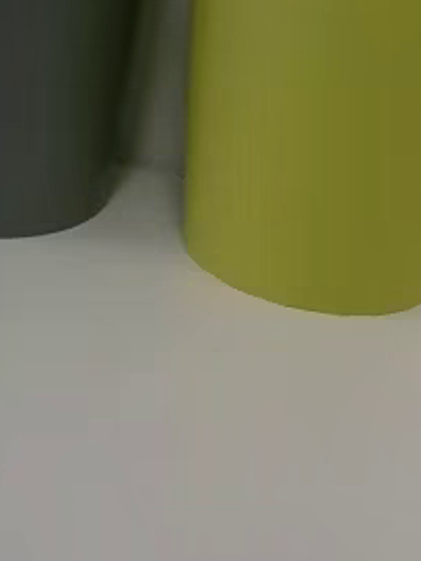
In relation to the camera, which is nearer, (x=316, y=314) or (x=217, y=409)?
(x=217, y=409)

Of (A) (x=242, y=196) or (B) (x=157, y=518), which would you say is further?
(A) (x=242, y=196)

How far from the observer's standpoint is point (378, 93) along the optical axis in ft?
1.23

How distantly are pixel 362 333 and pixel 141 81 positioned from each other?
25.6 centimetres

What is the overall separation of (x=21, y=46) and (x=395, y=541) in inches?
11.52

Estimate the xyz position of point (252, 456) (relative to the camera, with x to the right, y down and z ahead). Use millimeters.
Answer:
(17, 69, 313)

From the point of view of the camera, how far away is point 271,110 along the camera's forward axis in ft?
1.28

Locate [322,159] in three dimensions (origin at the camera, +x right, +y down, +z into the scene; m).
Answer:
(0.054, -0.057, 0.392)

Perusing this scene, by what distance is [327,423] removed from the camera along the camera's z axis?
34.1 centimetres

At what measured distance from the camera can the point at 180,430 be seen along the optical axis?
322 mm

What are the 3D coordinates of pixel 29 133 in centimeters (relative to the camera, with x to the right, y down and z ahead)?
(-9.4, -7.6, 43.7)

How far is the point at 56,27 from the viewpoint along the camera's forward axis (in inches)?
16.39

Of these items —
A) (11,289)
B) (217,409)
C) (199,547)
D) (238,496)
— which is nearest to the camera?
(199,547)

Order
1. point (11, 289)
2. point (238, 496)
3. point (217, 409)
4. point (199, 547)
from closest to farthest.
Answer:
1. point (199, 547)
2. point (238, 496)
3. point (217, 409)
4. point (11, 289)

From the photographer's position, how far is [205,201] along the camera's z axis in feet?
1.45

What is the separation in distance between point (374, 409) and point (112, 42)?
0.794ft

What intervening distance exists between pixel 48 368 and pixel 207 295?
0.11 meters

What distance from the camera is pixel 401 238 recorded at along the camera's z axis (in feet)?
1.37

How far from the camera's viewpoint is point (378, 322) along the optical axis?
43.2 centimetres

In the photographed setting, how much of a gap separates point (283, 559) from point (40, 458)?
96mm

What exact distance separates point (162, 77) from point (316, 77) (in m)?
0.21

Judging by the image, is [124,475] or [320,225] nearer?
[124,475]

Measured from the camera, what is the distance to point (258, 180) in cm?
40.9
